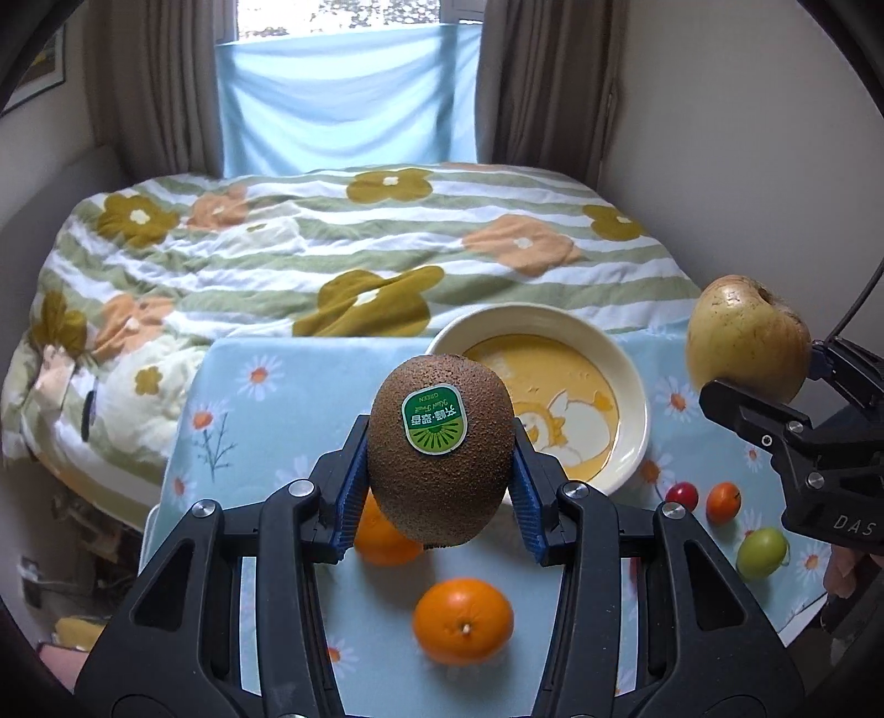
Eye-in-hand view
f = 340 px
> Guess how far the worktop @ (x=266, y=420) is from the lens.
Approximately 26.3 cm
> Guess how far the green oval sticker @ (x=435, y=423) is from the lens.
Approximately 9.0 cm
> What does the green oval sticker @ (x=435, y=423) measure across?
Approximately 1.8 cm
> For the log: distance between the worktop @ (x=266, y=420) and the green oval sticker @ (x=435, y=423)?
Approximately 23.5 cm
